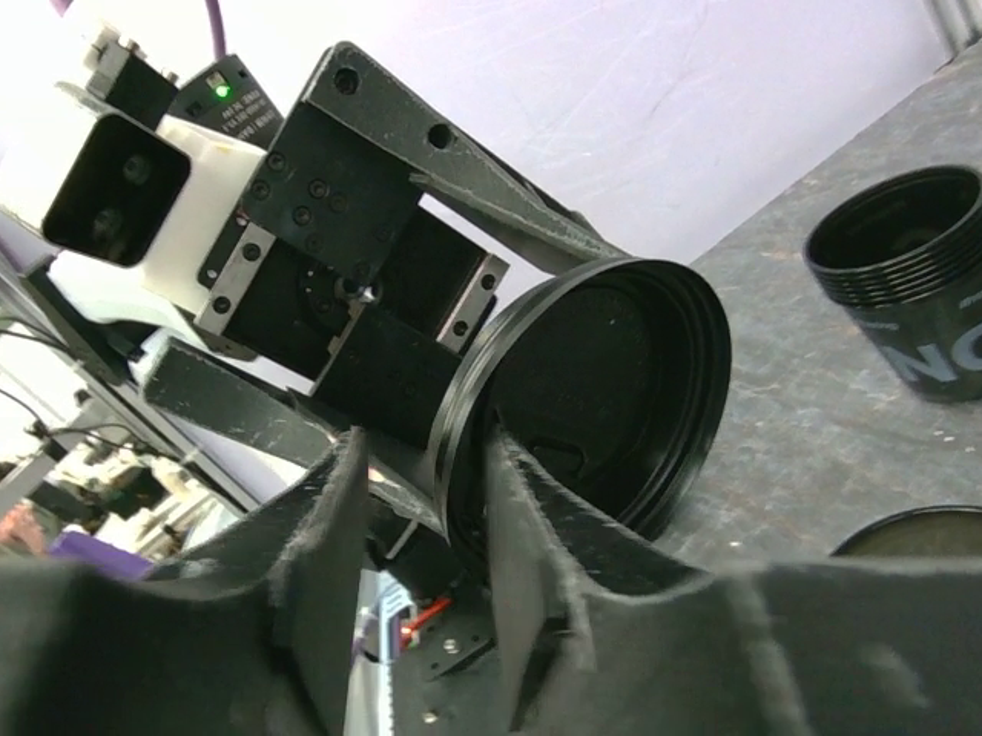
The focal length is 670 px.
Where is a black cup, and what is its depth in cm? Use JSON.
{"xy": [907, 264], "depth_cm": 33.0}
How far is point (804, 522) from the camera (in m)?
0.40
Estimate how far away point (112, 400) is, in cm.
76.8
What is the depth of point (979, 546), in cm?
23.2
